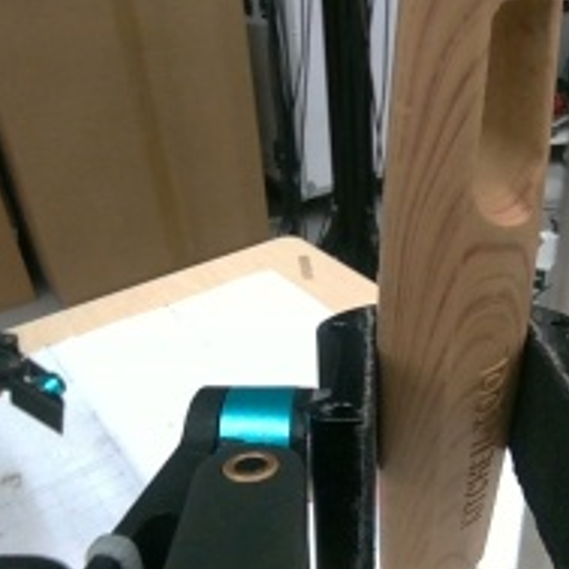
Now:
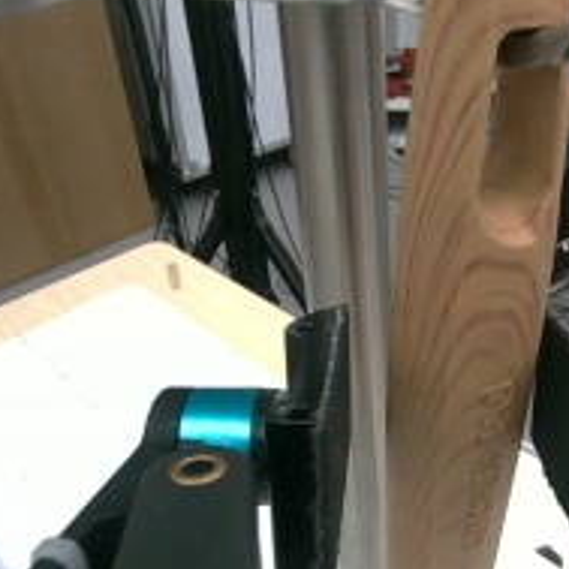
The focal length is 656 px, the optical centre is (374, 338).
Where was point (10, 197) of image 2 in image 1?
[145, 203]
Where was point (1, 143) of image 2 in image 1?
[144, 154]
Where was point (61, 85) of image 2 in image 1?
[201, 105]
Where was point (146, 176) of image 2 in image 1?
[266, 193]
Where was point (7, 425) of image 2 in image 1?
[155, 380]
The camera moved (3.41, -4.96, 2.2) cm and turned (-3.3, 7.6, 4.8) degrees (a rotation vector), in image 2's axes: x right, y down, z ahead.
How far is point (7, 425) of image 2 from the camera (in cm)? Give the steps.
In image 1: (155, 380)
Lens distortion: small
With the camera's turn undone = (155, 380) rotated by (3.3, -7.6, -4.8) degrees = (57, 366)
Parallax in y = 366 − 425 = -59 px
Pixels from centre = 366 − 338 = 28 px
Depth = (focal length × move down − pixels from centre × move ahead) / parallax = (656 × (-4.96) − 28 × 2.2) / (-59) = (-3253.76 − 61.6) / (-59) = -3315.36 / (-59) = 56.2 cm
